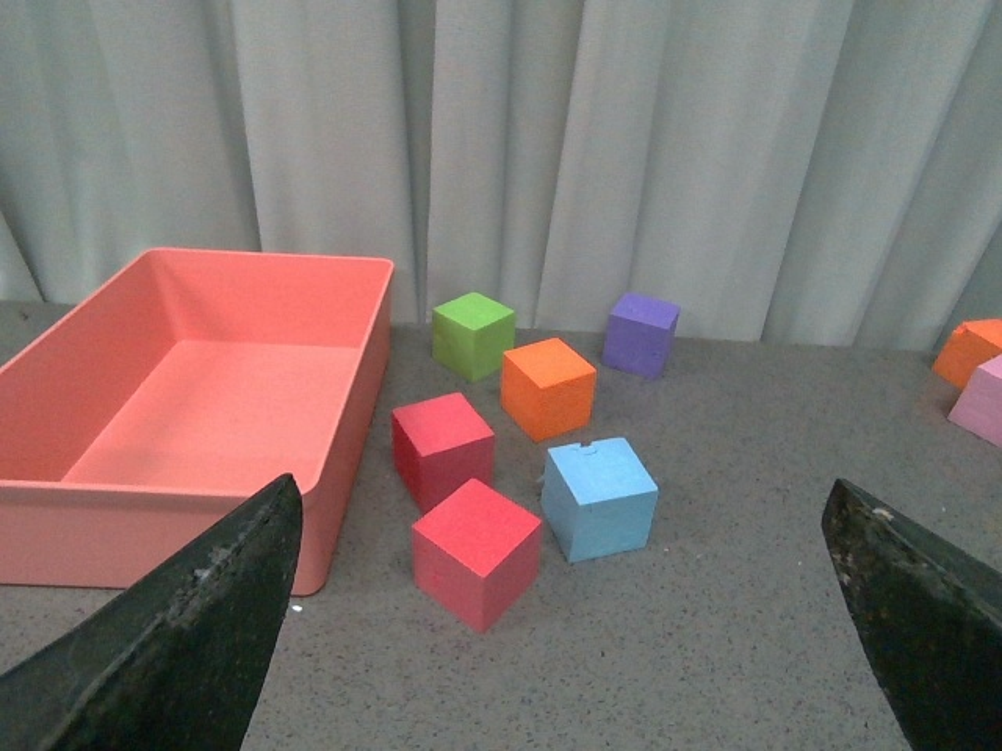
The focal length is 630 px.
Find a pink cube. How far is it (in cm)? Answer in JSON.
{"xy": [478, 540], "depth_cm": 38.1}
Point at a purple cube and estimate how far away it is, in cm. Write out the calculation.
Location: (642, 321)
Edge pixels: (630, 372), (649, 297)
Span in pixels = sqrt((649 - 630)**2 + (372 - 297)**2) = 77 px
Physical span ~ 8.0 cm
Depth = focal length * physical span / span in pixels = 630 * 8.0 / 77 = 65.5 cm
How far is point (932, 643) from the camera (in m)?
0.077
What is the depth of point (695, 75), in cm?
58.6
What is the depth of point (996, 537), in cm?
49.1
